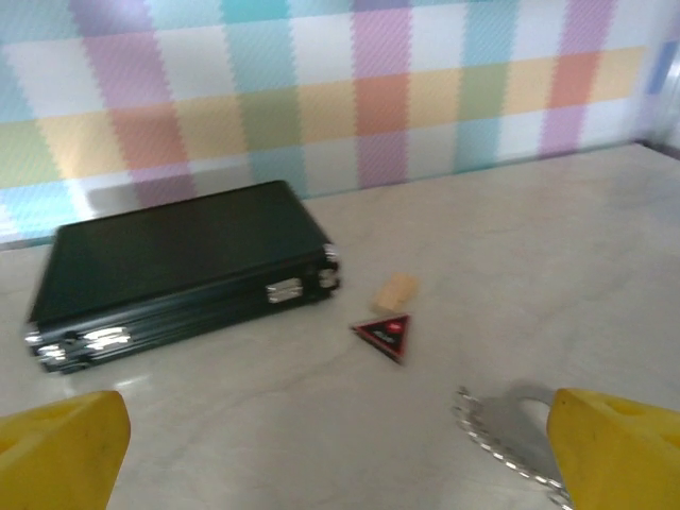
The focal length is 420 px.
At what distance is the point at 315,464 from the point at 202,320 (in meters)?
0.181

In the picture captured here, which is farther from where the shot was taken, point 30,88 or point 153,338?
point 30,88

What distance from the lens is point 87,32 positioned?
20.20 inches

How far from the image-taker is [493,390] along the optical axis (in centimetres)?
35.8

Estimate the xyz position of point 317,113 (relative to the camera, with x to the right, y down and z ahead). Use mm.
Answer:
(-26, -219, 636)

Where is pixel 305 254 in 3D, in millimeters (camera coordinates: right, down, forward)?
(-29, -2, 427)

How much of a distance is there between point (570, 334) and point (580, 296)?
0.064 m

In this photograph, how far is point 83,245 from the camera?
18.42 inches

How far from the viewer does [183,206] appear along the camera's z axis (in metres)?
0.529

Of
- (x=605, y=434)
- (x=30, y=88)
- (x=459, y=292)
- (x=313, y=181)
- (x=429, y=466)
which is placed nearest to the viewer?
(x=605, y=434)

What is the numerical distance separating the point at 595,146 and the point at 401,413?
0.732 meters

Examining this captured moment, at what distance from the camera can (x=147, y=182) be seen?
0.627 m

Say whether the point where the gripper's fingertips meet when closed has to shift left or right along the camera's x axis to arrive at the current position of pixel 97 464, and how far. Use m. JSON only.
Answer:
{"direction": "left", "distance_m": 0.049}

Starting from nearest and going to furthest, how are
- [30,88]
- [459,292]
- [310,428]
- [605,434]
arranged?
[605,434] → [310,428] → [459,292] → [30,88]

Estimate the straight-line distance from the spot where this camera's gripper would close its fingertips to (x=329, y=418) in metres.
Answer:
0.271

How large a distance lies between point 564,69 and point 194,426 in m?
0.771

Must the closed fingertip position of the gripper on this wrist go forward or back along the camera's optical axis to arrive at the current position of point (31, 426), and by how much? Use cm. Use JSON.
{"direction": "back", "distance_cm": 1.8}

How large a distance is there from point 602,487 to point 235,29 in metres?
0.613

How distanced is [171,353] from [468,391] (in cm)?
28.4

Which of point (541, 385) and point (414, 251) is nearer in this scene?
point (541, 385)

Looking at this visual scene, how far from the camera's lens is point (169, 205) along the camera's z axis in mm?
534

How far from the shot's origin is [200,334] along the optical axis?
0.424 metres

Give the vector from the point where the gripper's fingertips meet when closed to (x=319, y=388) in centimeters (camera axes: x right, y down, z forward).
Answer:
(-1.4, 8.2, 27.7)

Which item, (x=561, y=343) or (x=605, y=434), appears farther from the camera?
(x=561, y=343)

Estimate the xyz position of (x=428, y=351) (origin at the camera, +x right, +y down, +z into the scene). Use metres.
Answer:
(0.090, 0.090, 0.398)

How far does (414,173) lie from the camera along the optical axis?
734mm

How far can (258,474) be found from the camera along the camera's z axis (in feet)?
1.015
